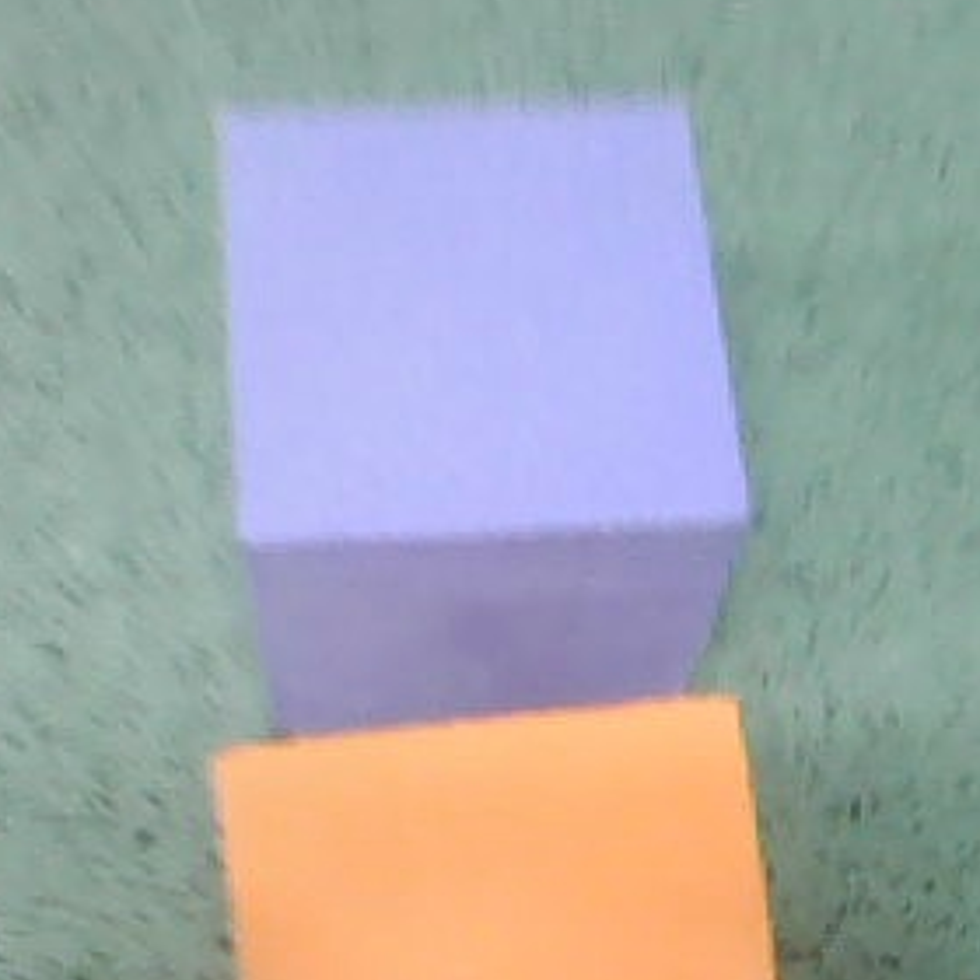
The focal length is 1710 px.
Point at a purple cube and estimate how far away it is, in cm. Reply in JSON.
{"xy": [484, 411], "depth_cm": 20.6}
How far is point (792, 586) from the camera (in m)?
0.266
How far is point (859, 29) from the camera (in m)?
0.310
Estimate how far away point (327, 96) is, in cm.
29.9
